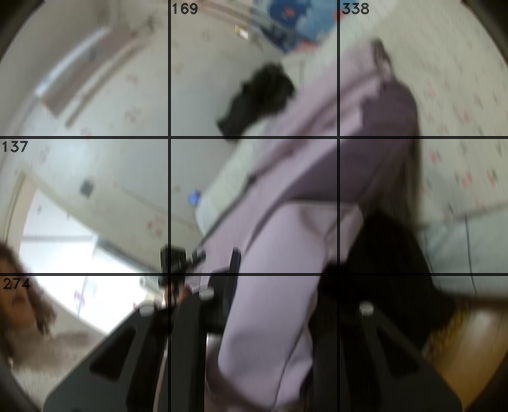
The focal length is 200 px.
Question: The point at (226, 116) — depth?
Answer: About 113.6 centimetres.

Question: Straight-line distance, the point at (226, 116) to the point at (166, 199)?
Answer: About 63.0 centimetres.

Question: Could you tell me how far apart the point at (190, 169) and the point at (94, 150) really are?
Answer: About 67.2 centimetres.

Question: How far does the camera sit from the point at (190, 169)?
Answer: About 111.3 centimetres.

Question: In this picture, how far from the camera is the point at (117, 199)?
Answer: About 94.3 centimetres.

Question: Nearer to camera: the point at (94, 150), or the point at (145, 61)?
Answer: The point at (94, 150).

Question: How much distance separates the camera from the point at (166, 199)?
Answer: About 104.8 centimetres.

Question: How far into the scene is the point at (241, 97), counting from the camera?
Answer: About 103.9 centimetres.

